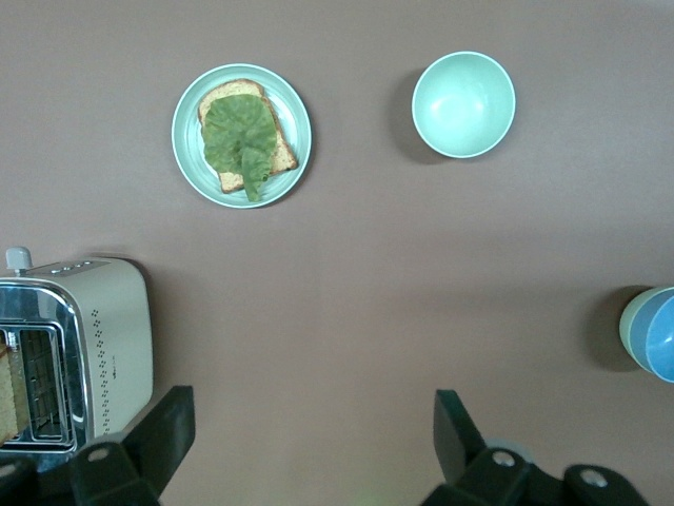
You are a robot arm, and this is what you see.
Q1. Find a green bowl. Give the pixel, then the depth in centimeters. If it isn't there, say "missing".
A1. column 626, row 328, 58.3 centimetres

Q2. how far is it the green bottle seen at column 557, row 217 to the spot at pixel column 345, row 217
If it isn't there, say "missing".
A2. missing

